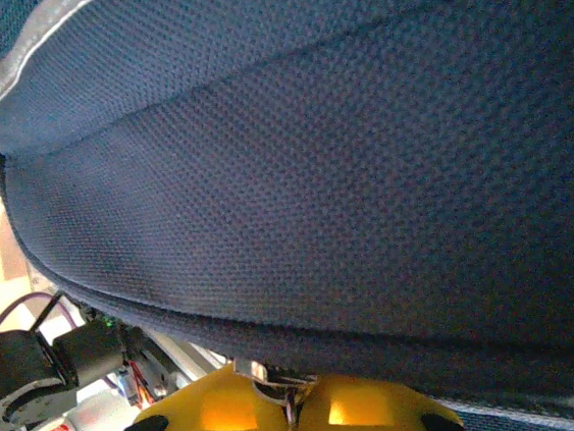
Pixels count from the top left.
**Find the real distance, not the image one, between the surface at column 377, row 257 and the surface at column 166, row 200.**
0.042 m

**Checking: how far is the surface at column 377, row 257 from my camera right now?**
0.061 m

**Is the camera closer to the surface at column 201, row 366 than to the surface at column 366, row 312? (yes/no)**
no

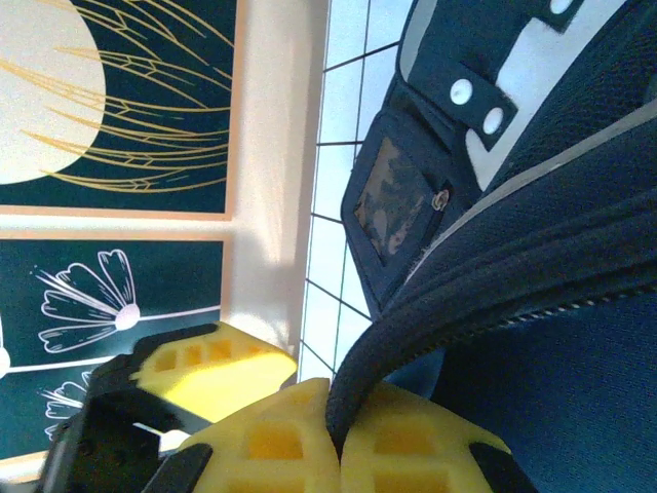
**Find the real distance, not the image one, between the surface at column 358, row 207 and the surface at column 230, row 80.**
0.343 m

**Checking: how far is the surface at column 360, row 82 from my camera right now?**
0.481 m

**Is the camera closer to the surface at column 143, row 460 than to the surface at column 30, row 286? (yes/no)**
yes

